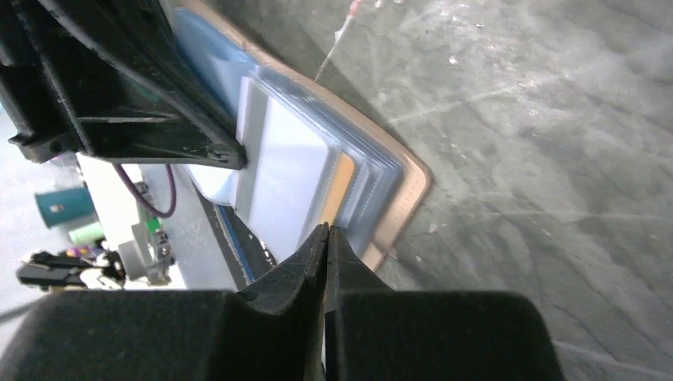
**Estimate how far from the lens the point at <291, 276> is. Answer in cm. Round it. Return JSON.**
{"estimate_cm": 9}

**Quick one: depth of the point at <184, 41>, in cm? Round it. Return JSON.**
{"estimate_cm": 17}

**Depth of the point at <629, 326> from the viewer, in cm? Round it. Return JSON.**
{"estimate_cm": 8}

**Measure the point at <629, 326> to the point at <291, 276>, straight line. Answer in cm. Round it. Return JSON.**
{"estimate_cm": 9}

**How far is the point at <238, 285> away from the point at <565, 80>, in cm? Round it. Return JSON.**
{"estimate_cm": 34}

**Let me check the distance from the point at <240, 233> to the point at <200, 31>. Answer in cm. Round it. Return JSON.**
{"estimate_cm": 19}

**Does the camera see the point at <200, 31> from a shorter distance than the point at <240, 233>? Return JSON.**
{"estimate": true}

